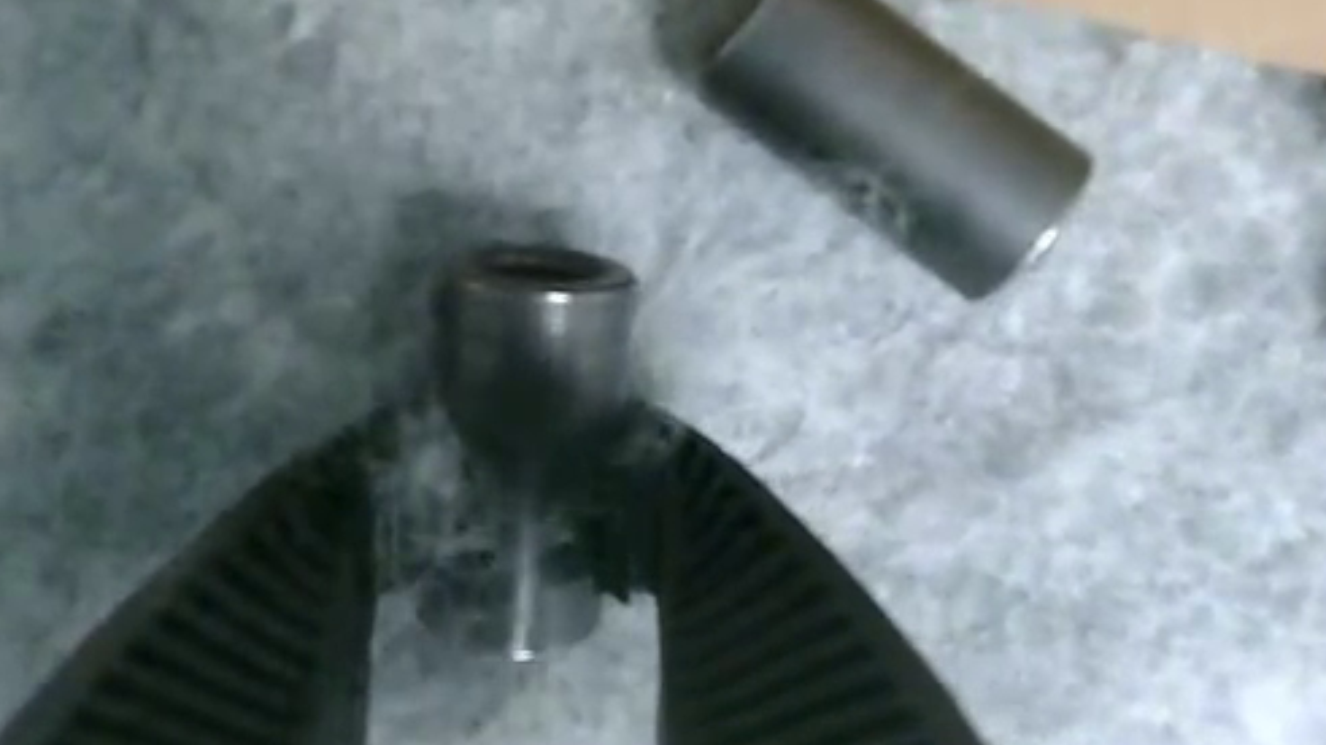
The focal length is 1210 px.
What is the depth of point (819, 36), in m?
0.11
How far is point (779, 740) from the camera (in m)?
0.08
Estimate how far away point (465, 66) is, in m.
0.12
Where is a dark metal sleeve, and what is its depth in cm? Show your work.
Position in the image: (919, 141)
Edges: (749, 17), (1049, 242)
Size in pixels = sqrt((1049 - 749)^2 + (242 - 17)^2) = 375 px
Real size: about 3.4 cm
Depth = focal length * real size / size in pixels = 1210 * 3.4 / 375 = 11.0 cm
